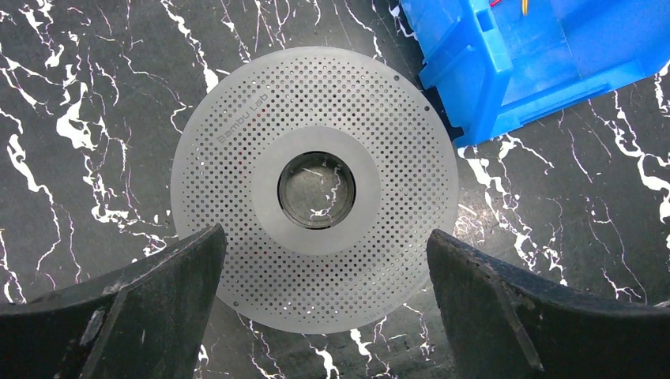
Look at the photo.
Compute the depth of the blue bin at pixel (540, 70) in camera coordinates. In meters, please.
That's 0.30 m.
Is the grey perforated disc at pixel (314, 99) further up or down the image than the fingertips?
In the image, the grey perforated disc at pixel (314, 99) appears further up.
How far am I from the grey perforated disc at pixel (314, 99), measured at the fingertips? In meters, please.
The grey perforated disc is 0.12 m away.
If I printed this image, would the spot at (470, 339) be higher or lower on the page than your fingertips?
In the image, the spot at (470, 339) appears lower than the fingertips.
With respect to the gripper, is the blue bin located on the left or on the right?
My answer: right.
